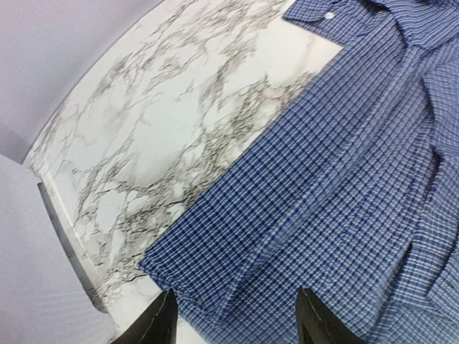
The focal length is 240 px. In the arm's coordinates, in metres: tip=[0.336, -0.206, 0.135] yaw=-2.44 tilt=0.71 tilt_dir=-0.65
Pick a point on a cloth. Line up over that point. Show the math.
Cloth: pixel (338, 204)
Where the gripper would land: (261, 269)
Error right in the image ~ 0.073 m
Error up in the image ~ 0.055 m
Image right, in the arm's axes = (cos(yaw), sin(yaw)) = (cos(-2.44), sin(-2.44)) = (-0.764, -0.645)
Image up, in the arm's axes = (-sin(yaw), cos(yaw)) = (0.645, -0.764)
Move = error right * image right + error up * image up = 0.073 * (-0.764, -0.645) + 0.055 * (0.645, -0.764) = (-0.020, -0.089) m
Target = tip + move = (0.336, -0.206) + (-0.020, -0.089) = (0.316, -0.295) m
Distance to move = sqrt((-0.020)**2 + (-0.089)**2) = 0.091 m
Lined up before moving (within 0.02 m)? 0.091 >= 0.02, so no
